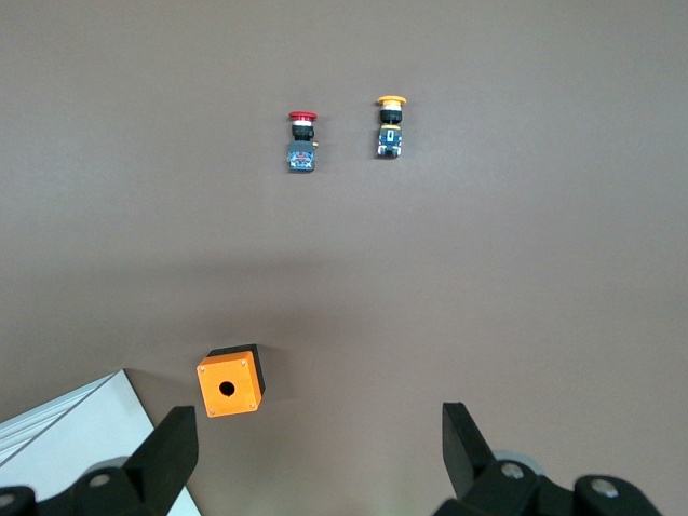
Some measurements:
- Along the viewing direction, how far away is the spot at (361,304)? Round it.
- 62cm
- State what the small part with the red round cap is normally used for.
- It looks like a push button, which is normally pressed to switch or trigger something.
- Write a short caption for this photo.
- Small electronic parts on a plain grey surface
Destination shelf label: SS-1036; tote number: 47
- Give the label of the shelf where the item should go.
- The item should go to the shelf labelled SS-1036.
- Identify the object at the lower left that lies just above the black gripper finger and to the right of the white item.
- It is an orange and black box-like block with a round dark hole in its face.
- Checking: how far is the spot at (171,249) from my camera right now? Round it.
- 62cm
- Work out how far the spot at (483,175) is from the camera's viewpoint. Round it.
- 59cm
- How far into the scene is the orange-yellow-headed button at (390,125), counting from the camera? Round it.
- 55cm
